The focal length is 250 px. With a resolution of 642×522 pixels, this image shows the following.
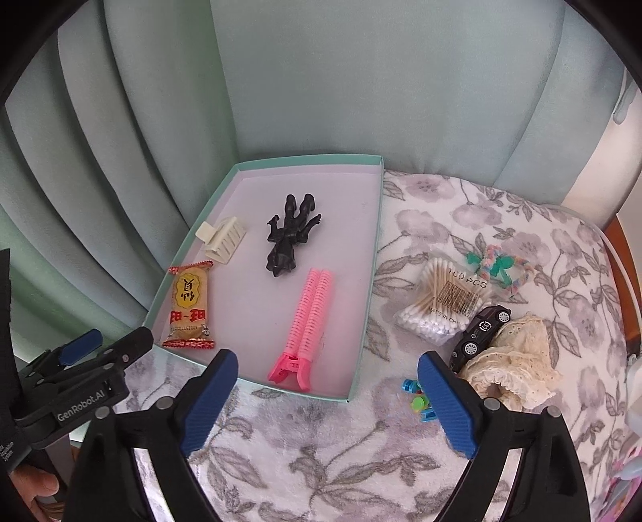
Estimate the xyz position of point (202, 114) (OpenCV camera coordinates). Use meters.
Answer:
(-0.169, -0.230, 0.247)

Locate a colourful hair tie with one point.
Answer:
(501,264)

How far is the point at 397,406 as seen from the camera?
17.4cm

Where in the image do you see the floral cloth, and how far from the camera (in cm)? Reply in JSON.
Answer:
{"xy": [321, 461], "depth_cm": 16.0}

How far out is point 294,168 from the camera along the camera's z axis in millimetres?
336

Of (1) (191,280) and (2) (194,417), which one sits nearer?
(2) (194,417)

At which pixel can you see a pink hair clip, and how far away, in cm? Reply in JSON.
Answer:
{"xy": [309, 321], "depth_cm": 19.9}

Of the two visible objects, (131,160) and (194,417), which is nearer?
(194,417)

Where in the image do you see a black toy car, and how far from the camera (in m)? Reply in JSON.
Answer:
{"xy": [481, 329], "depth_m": 0.166}

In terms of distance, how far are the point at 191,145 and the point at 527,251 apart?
0.443 m

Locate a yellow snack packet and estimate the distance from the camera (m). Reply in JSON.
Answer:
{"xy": [190, 304], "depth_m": 0.224}

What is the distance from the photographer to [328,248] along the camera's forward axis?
0.262 meters

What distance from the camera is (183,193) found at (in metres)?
0.280

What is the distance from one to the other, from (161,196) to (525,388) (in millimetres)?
421

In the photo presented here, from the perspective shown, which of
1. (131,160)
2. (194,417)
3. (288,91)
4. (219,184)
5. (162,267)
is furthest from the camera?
(219,184)

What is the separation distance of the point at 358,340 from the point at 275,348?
7.5cm

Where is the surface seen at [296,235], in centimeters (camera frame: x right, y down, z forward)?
(-3.0, -4.9, 24.6)

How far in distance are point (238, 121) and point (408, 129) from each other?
239 mm

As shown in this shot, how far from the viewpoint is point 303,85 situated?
22.5 cm

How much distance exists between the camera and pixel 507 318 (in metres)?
0.160

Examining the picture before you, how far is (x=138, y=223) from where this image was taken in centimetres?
22.6

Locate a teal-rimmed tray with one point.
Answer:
(367,279)

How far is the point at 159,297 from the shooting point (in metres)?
0.237
